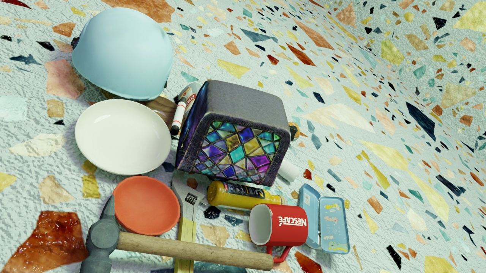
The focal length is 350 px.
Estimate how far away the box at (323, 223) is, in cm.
84.5
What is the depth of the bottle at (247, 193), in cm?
76.0
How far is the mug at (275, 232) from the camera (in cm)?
72.0
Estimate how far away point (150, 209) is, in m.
0.597
